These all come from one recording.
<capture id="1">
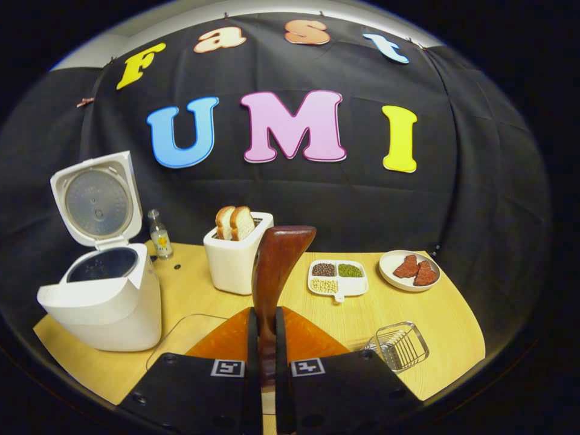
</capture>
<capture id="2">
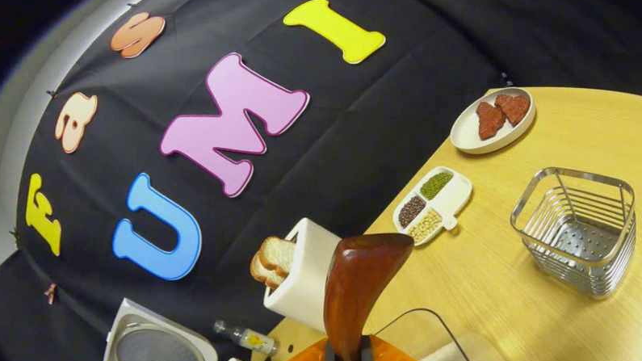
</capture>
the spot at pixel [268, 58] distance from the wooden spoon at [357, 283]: 0.730 m
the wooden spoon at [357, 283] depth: 0.094 m
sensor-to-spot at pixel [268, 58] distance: 0.651 m
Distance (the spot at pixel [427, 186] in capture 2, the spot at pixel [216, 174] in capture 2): 0.543 m
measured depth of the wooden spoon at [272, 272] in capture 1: 0.103 m
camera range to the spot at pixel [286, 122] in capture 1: 0.612 m
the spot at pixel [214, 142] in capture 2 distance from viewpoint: 0.675 m
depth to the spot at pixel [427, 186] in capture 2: 0.506 m
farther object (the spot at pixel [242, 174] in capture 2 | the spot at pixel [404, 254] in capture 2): the spot at pixel [242, 174] in capture 2
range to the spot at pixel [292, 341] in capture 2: 0.546 m
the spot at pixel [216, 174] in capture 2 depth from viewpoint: 0.689 m
